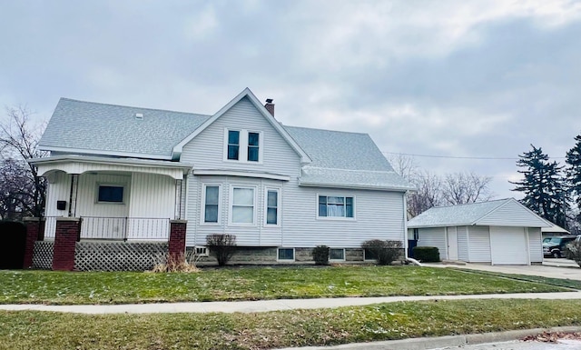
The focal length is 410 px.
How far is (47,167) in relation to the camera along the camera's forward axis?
13953 millimetres

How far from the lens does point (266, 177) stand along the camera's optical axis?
17.1 meters

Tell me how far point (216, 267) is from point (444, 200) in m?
52.7

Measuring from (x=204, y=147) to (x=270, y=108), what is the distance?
5.40 m

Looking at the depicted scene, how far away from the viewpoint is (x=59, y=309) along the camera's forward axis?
7312 millimetres

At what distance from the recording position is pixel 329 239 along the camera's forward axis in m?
18.3

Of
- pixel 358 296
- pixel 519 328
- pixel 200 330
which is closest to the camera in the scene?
pixel 200 330

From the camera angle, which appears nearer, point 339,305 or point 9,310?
point 9,310

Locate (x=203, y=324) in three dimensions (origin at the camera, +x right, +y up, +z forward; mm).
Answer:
(-1339, -2300, 6348)

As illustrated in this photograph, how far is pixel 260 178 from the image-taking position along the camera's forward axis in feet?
56.0

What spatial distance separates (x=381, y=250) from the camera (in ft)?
60.5

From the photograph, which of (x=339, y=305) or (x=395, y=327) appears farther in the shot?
(x=339, y=305)

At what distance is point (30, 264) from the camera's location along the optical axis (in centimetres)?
1370

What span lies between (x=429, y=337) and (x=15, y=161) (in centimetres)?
2709

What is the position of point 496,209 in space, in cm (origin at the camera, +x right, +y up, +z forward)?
(1245, -209, 2489)

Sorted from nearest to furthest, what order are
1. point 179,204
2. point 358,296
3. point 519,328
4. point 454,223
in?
1. point 519,328
2. point 358,296
3. point 179,204
4. point 454,223

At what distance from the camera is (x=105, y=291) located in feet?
29.6

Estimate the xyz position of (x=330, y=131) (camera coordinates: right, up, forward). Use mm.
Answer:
(2293, 2474, 23328)

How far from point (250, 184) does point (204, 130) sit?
9.35ft

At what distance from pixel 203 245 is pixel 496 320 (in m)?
10.9

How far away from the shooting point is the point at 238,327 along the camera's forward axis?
6316 mm

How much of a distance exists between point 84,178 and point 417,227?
21634 millimetres

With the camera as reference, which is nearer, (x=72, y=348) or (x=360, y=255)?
(x=72, y=348)
